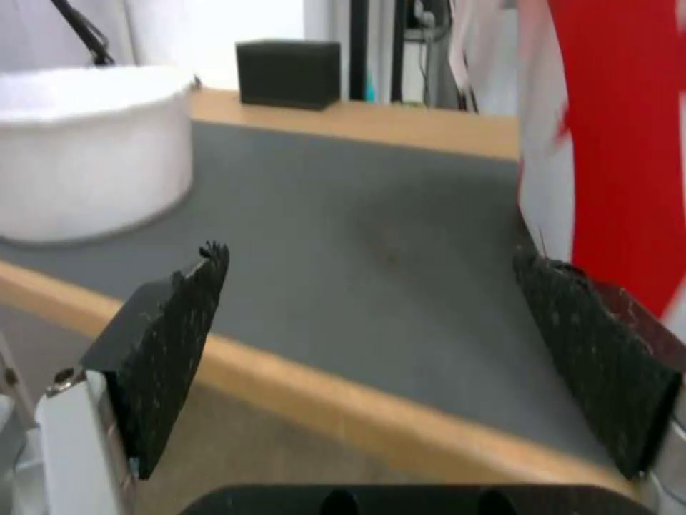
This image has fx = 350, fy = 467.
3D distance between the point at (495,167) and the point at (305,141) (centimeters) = 29.6
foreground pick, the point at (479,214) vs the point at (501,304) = point at (501,304)
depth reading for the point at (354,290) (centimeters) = 29.1
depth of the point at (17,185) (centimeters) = 30.6
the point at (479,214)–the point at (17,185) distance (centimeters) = 45.0
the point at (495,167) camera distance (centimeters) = 49.6
